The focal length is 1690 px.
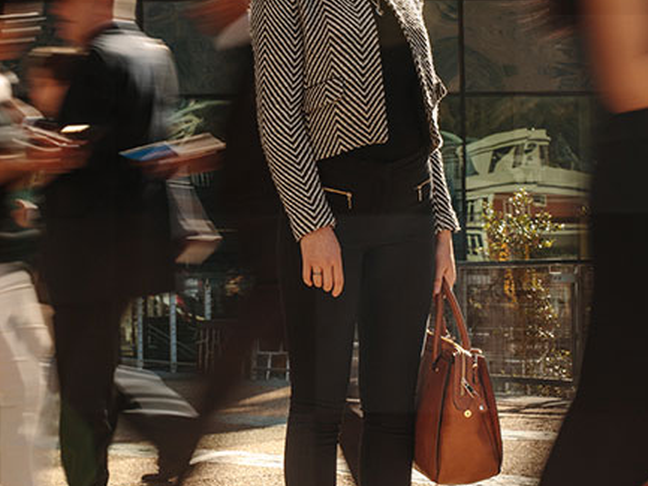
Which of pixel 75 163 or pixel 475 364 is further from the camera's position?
pixel 75 163

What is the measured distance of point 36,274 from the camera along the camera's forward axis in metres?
6.18

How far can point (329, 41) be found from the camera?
412cm

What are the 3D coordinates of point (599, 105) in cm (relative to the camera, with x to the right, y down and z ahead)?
(54, -27, 337)

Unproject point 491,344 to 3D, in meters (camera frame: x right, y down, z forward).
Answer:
(1.55, 0.94, 15.70)

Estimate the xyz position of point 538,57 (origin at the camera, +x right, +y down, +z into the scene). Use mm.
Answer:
(2668, -2318, 21231)

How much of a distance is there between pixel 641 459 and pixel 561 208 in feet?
1.85

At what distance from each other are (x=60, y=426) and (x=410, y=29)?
229 centimetres

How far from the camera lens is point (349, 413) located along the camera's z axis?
5380mm

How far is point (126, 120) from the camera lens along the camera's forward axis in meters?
5.54

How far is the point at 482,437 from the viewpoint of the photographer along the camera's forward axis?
412 centimetres

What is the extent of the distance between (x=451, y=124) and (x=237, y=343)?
16.0 meters

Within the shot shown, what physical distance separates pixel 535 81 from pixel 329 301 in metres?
17.5

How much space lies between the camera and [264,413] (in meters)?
13.0

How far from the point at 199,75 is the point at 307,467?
55.9ft

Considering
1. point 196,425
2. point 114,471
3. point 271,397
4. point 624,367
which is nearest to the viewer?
point 624,367

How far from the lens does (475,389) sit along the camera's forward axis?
415cm

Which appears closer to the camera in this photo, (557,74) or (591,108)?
(591,108)

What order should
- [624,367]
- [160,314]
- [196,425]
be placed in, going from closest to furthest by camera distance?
[624,367] < [196,425] < [160,314]

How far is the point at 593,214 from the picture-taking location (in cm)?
334

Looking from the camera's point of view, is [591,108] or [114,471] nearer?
[591,108]

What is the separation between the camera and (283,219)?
4.21 meters

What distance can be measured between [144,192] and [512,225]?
11869 millimetres
